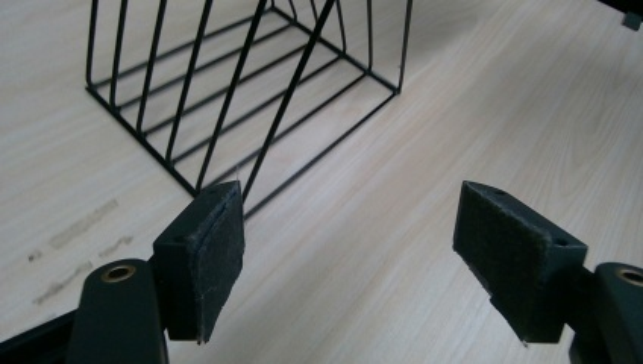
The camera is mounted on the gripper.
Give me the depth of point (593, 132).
~0.313 m
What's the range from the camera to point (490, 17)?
~0.402 m
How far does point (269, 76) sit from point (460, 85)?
~0.184 m
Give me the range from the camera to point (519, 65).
~0.355 m
